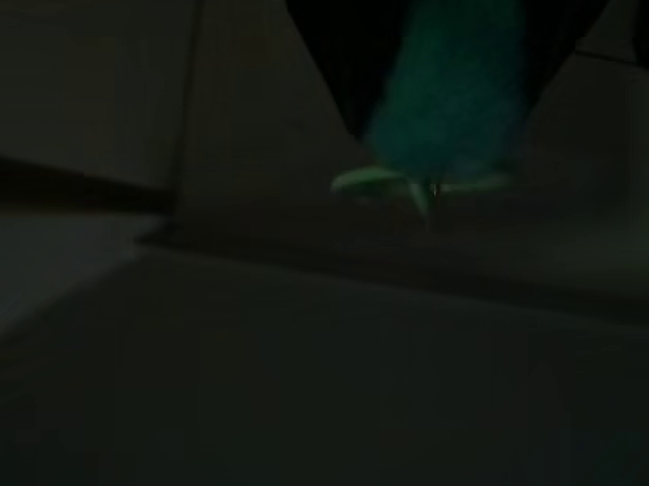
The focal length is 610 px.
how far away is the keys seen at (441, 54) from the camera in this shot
I'd estimate 0.072 meters.
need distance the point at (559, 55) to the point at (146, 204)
Just about 0.652 meters.
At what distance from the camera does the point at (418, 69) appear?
Roughly 0.074 meters from the viewpoint.
